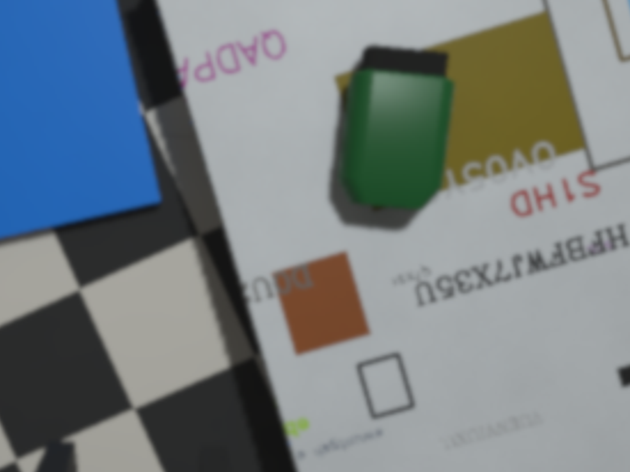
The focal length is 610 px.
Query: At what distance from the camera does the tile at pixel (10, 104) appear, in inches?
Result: Looks like 6.5 in.
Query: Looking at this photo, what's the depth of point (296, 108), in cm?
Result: Somewhere near 16.3 cm.
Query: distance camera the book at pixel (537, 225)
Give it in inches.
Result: 7.0 in.
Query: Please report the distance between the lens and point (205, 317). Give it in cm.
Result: Its depth is about 18.3 cm.
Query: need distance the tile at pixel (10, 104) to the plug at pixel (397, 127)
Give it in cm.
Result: I get 11.0 cm.
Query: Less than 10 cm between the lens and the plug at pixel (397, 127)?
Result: Nope.
